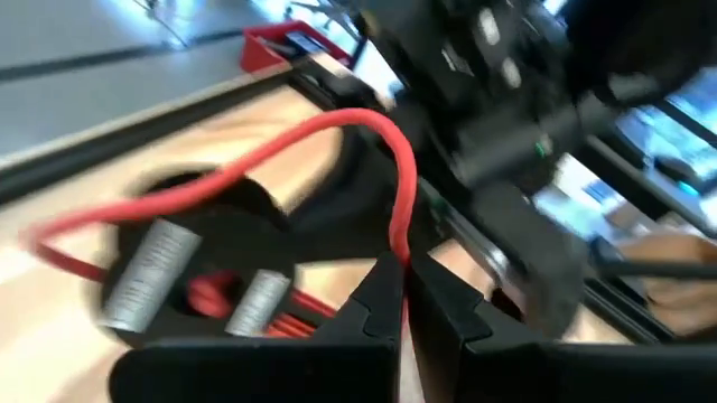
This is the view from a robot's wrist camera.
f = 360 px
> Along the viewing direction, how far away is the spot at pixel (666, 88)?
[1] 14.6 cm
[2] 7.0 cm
[1]
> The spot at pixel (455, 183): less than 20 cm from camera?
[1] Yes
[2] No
[1]
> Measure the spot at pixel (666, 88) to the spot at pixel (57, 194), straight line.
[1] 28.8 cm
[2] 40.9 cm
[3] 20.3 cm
[2]
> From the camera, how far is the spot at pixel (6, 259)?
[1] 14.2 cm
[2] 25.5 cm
[2]
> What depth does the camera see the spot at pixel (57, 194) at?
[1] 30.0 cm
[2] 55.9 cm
[1]
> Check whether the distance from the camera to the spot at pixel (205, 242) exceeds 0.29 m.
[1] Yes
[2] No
[2]
